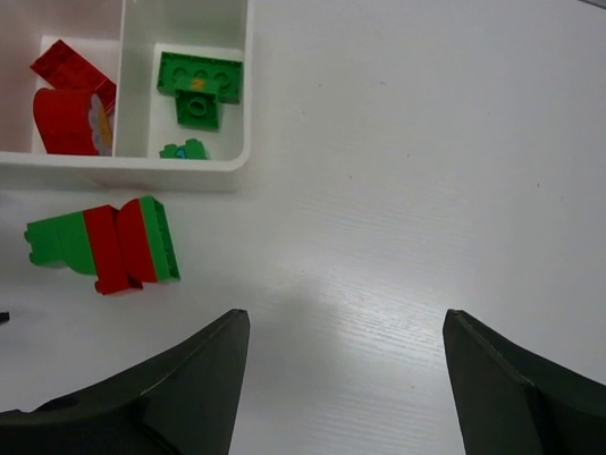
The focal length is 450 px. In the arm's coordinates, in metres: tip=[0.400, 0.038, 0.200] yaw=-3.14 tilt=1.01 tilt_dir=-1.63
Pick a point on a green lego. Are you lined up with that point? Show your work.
Green lego: pixel (198, 107)
Where the gripper would land if it went straight down: (319, 323)
Error right in the picture: about -0.099 m
Error up in the picture: about 0.168 m
Picture right, in the arm's axes = (cos(yaw), sin(yaw)) = (cos(-3.14), sin(-3.14)) = (-1.000, -0.002)
Picture up, in the arm's axes = (-sin(yaw), cos(yaw)) = (0.002, -1.000)
Move = error right * picture right + error up * picture up = -0.099 * (-1.000, -0.002) + 0.168 * (0.002, -1.000) = (0.099, -0.168) m
Goal = tip + move = (0.400, 0.038) + (0.099, -0.168) = (0.499, -0.130) m
Distance to move = sqrt(0.099^2 + (-0.168)^2) = 0.195 m
Lined up (within 0.02 m)? 0.195 >= 0.02, so no
